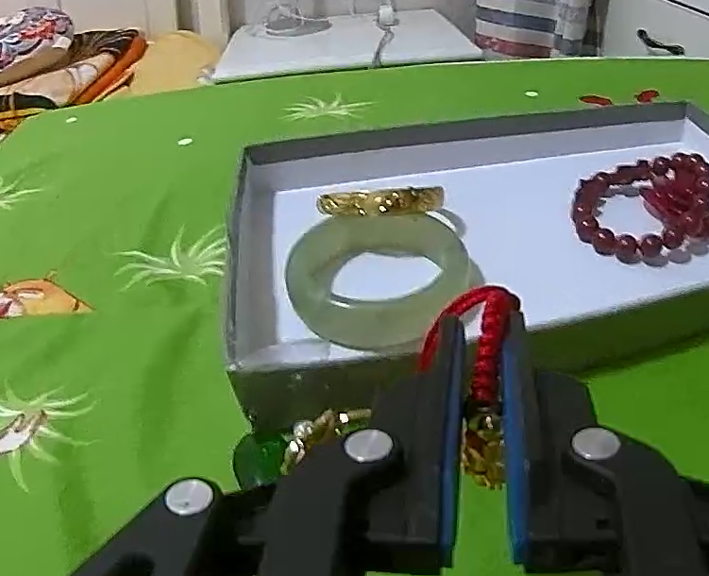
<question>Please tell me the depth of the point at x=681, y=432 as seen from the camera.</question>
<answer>18.1 cm</answer>
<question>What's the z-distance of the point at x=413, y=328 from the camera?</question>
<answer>22.3 cm</answer>
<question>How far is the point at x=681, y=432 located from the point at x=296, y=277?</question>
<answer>16.2 cm</answer>
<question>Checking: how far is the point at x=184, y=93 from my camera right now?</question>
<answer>49.2 cm</answer>
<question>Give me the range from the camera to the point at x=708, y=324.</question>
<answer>20.9 cm</answer>
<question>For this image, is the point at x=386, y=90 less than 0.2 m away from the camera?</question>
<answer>no</answer>
